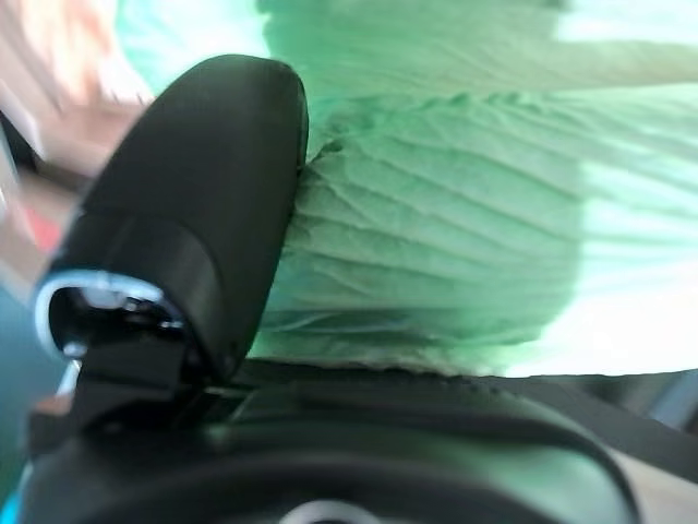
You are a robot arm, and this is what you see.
### Estimate how far from the lens the surface at (646, 495) is. No need to be exact.
19 cm

